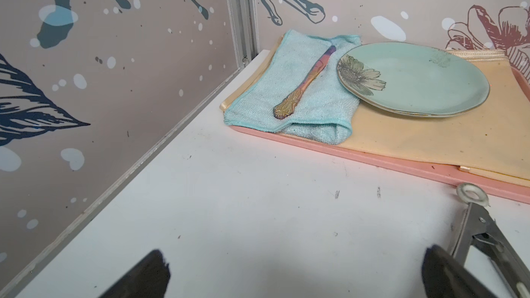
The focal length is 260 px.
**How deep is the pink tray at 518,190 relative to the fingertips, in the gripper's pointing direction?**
Roughly 11.5 cm ahead of the tips.

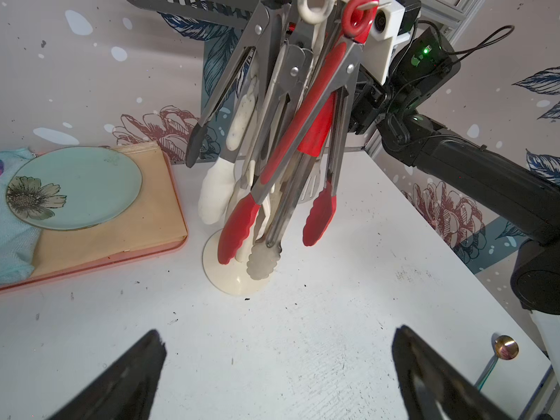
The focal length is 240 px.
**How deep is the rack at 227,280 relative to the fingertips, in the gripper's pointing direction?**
Roughly 26.3 cm ahead of the tips.

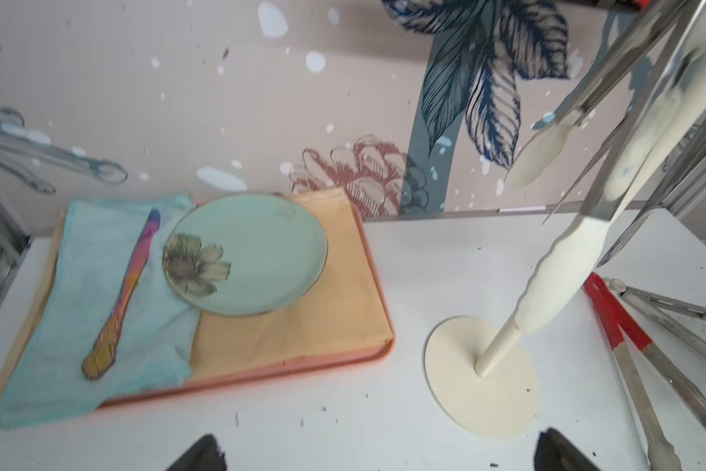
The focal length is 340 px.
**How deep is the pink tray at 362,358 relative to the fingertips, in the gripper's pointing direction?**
Roughly 23.1 cm ahead of the tips.

